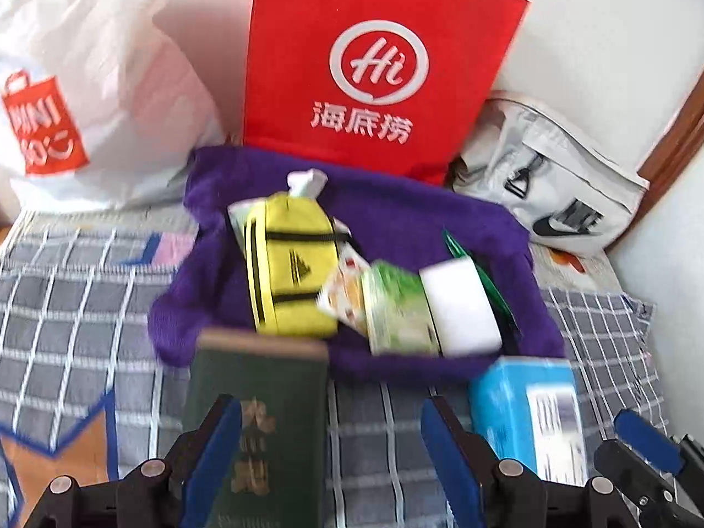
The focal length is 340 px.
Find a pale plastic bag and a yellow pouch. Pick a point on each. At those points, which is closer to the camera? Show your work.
Pale plastic bag: at (99, 109), depth ≈ 16.4 cm
Yellow pouch: at (292, 238), depth ≈ 25.2 cm
Depths: 16.4 < 25.2
Closer to the camera: pale plastic bag
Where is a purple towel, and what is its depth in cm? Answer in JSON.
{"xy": [396, 218], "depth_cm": 35.1}
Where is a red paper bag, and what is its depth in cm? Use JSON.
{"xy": [378, 47], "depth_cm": 21.7}
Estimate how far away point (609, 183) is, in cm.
32.7
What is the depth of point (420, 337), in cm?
25.3
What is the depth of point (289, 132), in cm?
29.9
